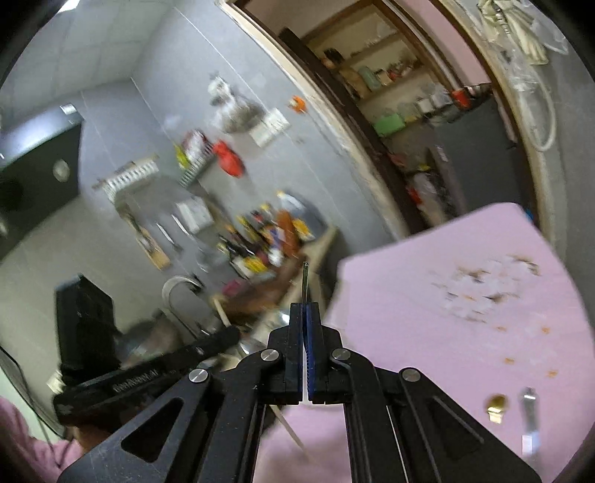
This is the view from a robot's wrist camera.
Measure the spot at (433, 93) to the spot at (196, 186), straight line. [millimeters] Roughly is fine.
About 1885 mm.
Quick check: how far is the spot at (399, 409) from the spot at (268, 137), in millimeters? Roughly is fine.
About 963 mm.
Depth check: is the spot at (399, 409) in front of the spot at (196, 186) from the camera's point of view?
Yes.
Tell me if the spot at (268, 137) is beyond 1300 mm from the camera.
No.
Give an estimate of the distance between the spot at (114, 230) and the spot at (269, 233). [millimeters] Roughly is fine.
About 722 mm.
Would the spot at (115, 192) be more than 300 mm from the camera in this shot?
Yes.
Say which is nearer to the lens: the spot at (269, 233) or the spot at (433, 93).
The spot at (269, 233).
